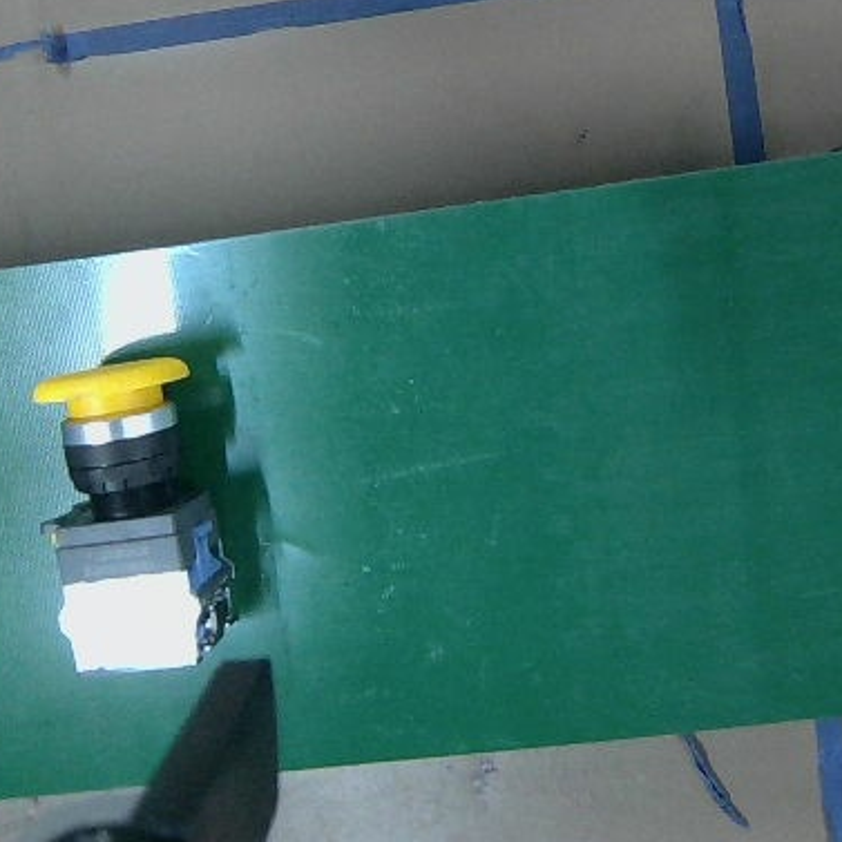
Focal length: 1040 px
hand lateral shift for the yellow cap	114 mm left
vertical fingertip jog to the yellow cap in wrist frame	22 mm up
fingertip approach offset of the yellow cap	120 mm
